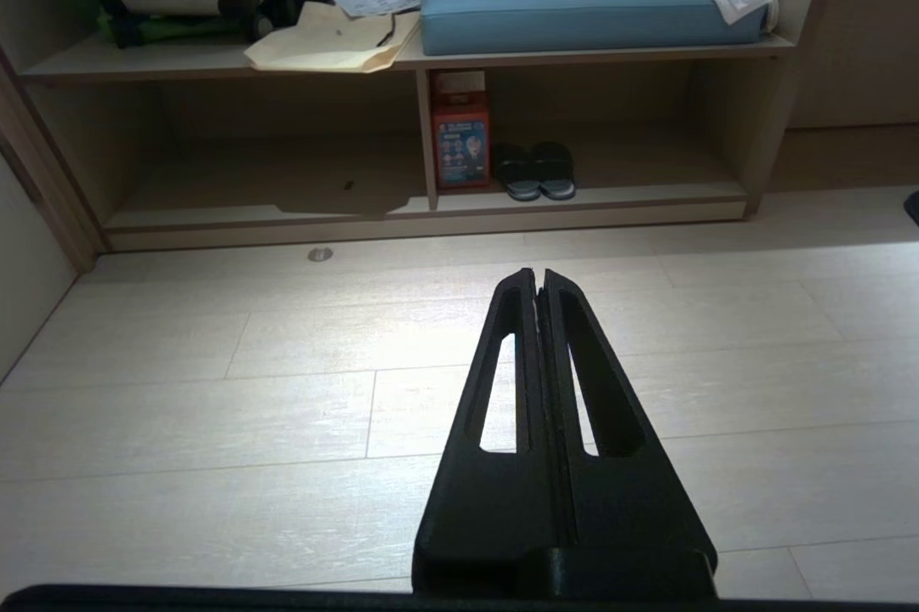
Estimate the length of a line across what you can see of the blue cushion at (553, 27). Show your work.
Real size ≈ 70.3 cm
Endpoints: (423, 27), (761, 27)
Size in pixels = 761 - 423 = 338 px
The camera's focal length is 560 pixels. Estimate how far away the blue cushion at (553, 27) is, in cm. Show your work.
Distance from the camera = focal length * real size / size in pixels = 560 * 70.3 / 338 = 116.5 cm
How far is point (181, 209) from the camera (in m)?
1.38
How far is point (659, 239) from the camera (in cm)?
137.5
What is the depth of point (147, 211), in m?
1.38
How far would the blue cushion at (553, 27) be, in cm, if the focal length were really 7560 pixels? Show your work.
Distance from the camera = focal length * real size / size in pixels = 7560 * 70.3 / 338 = 1572.4 cm
